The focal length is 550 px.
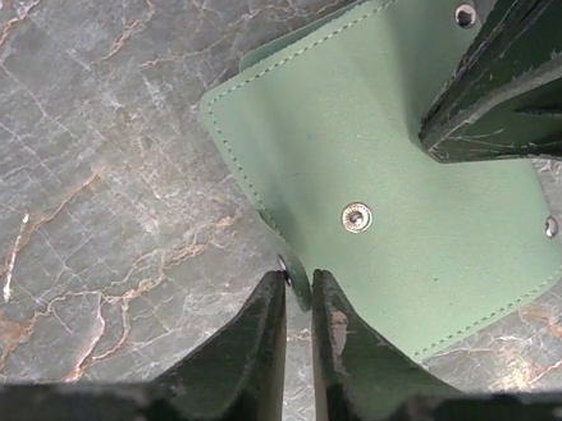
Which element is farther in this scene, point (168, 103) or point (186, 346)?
point (186, 346)

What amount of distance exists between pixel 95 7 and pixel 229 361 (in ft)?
0.42

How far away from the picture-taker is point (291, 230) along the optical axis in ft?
0.54

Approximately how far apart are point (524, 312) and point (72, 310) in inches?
6.32

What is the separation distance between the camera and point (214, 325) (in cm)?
19.7

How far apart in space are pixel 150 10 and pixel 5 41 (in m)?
0.04

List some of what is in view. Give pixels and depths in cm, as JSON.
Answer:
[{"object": "metal snap", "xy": [355, 215], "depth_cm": 16.1}, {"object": "holder", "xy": [420, 254], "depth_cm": 16.5}]

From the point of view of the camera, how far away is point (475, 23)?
15.5 cm

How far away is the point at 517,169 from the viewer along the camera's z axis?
0.537ft

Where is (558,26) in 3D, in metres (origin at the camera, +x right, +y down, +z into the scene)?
(0.046, -0.030, 0.089)

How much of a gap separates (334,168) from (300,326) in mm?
66

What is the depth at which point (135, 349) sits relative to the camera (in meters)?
0.20

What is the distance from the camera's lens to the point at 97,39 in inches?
6.72

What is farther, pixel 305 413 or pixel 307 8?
pixel 305 413

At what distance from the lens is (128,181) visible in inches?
7.21

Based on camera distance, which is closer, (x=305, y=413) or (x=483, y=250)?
(x=483, y=250)

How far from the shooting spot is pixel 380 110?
0.15 meters

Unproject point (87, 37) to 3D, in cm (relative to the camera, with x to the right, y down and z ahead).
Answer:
(-5.9, -5.3, 17.1)
